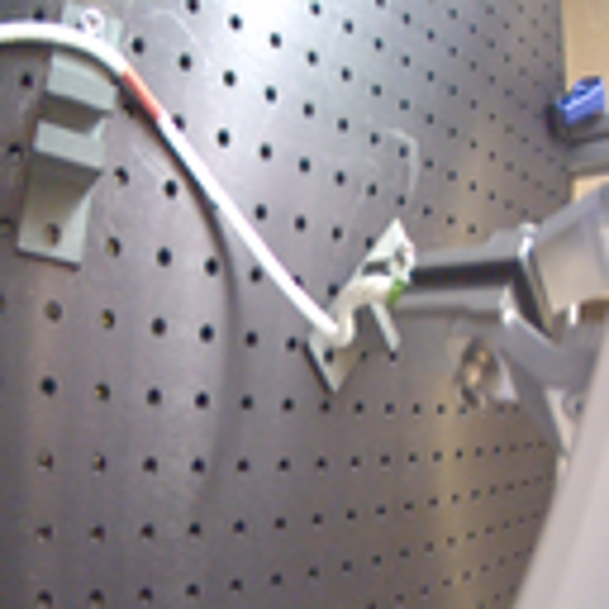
what depth is the spot at (102,64) at
In cm, please. A rough figure will do. Answer in JSON.
=> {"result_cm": 21}
The spot at (111,264) nearer to the lens than the spot at (463,140)? Answer in JSON.
=> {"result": true}
Checking: how far is the spot at (249,102) from the spot at (392,344), in cm? A rough figure will do. Answer in JSON.
=> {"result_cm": 13}
Does the spot at (173,145) appear closer to the camera than the spot at (392,344) in this picture? Answer in JSON.
=> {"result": true}
Can you measure the spot at (111,264) to the spot at (254,26), in cm? A rough figure will do. Answer in JSON.
=> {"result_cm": 12}
If I'm looking through this camera, how far away is the spot at (249,102), in cm? A rough figure will do. Answer in JSON.
=> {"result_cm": 25}
